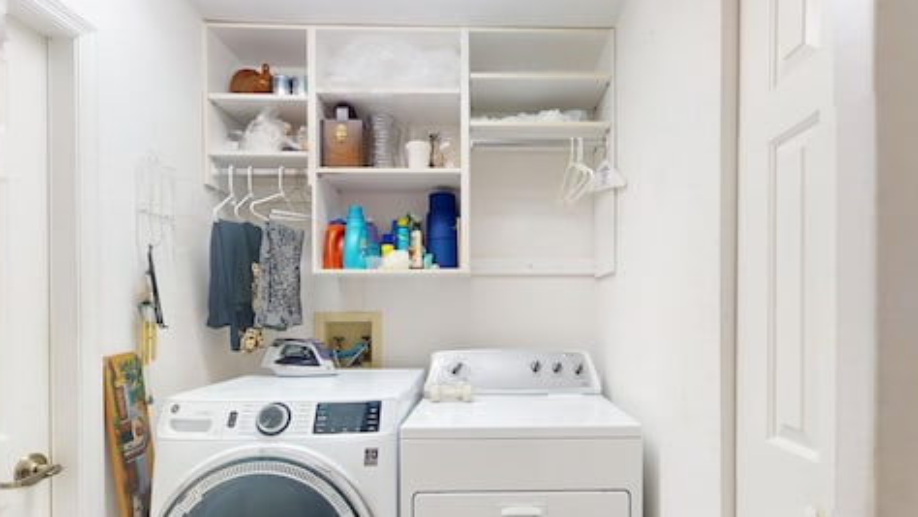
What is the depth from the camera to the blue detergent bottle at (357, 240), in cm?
232.6
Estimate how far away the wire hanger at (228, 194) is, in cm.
233.0
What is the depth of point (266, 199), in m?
2.400
